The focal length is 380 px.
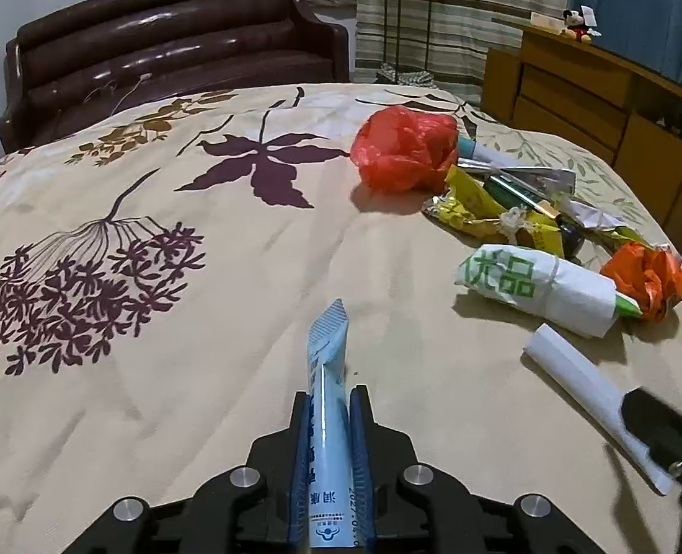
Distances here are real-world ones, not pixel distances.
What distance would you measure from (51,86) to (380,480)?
241.9cm

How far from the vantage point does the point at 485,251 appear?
160 millimetres

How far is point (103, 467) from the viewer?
4.10 inches

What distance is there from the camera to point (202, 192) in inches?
9.31

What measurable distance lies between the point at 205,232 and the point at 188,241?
0.038 feet

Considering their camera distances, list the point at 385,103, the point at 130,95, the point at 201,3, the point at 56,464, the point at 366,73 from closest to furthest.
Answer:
the point at 56,464
the point at 385,103
the point at 130,95
the point at 201,3
the point at 366,73

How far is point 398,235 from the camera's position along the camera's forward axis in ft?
0.668

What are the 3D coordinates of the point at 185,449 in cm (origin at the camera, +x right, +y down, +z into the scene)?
(-5.4, 5.9, 11.4)

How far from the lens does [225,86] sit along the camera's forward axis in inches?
64.58

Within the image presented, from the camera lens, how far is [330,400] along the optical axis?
10.8 centimetres

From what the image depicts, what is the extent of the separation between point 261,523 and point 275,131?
30.7cm

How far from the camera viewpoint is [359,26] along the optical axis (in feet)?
7.265

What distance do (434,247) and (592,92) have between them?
158.5 centimetres

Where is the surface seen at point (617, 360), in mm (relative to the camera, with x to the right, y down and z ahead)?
(132, 36, 142)

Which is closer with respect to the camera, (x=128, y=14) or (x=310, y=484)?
(x=310, y=484)

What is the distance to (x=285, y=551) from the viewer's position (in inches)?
2.21

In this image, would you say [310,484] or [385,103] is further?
[385,103]

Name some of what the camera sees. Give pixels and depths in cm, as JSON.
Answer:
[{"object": "brown sofa", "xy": [176, 42], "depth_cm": 180.1}, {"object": "light blue tube", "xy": [326, 346], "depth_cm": 13.1}, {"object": "floral tablecloth", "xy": [139, 364], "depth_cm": 13.8}]
